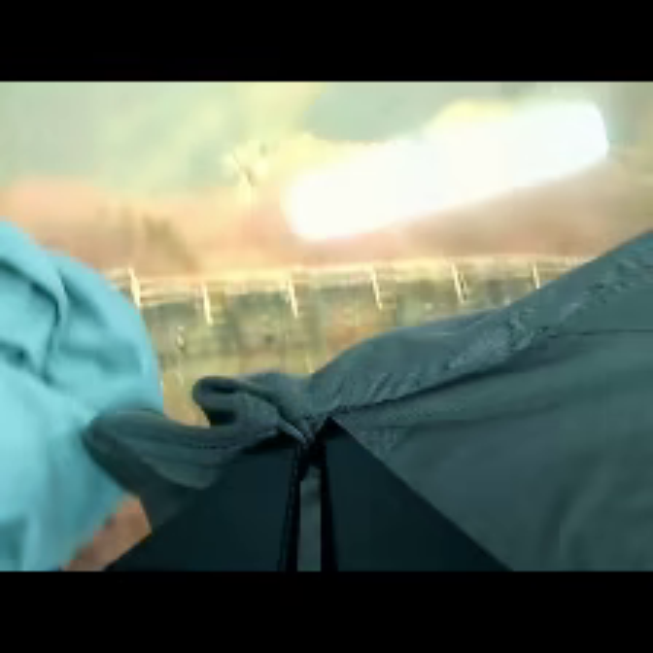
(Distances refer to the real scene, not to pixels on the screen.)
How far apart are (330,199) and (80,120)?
140mm

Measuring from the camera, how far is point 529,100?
389 millimetres

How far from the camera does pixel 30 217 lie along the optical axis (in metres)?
0.369

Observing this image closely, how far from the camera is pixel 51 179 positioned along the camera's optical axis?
0.371 meters

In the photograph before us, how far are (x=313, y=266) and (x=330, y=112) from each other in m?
0.085

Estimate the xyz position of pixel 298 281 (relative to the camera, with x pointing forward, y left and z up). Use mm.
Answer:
(379, 3, 31)

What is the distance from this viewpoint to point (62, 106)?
1.219 feet

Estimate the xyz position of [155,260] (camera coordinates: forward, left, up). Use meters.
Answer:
(0.373, 0.079, 0.041)

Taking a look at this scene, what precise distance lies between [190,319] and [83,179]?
0.308 ft

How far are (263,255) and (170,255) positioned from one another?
5.0 centimetres

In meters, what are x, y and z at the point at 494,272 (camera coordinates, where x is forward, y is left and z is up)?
(0.388, -0.105, 0.036)

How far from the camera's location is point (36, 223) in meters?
0.369

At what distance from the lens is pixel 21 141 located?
1.214 ft

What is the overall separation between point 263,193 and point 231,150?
1.14 inches

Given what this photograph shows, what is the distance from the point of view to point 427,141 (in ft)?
1.264

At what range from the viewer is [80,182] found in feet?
1.219

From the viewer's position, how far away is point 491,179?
1.272ft

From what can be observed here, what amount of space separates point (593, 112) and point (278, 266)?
7.74 inches
